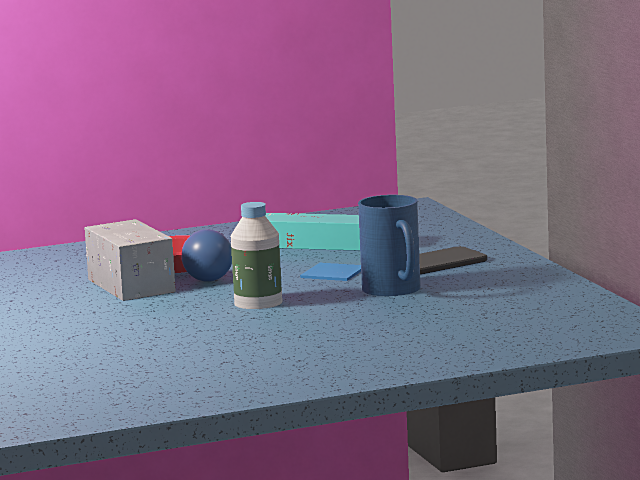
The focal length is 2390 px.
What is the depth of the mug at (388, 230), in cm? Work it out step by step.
True size ~ 13.2 cm
Edge pixels: (387, 195), (391, 295)
Apparent size = sqrt((391 - 387)**2 + (295 - 195)**2) = 100 px
Distance from the camera = focal length * true size / apparent size = 2390 * 13.2 / 100 = 315.5 cm
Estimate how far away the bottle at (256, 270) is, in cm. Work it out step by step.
True size ~ 13.0 cm
Edge pixels: (253, 202), (258, 308)
Apparent size = sqrt((258 - 253)**2 + (308 - 202)**2) = 106 px
Distance from the camera = focal length * true size / apparent size = 2390 * 13.0 / 106 = 293.1 cm
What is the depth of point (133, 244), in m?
2.98
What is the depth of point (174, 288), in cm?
302.0
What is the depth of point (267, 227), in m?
2.92
